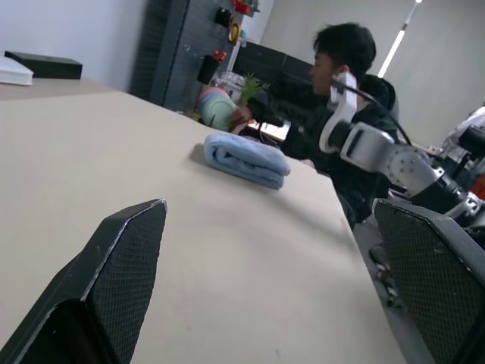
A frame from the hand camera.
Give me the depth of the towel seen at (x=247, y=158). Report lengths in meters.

Approximately 0.52 meters.

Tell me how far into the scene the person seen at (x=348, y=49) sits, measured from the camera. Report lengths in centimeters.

Looks like 90 centimeters.

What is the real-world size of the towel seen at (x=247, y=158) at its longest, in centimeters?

I'd put the towel seen at (x=247, y=158) at 16 centimeters.

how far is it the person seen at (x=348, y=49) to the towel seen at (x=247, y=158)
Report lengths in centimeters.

They're about 61 centimeters apart.

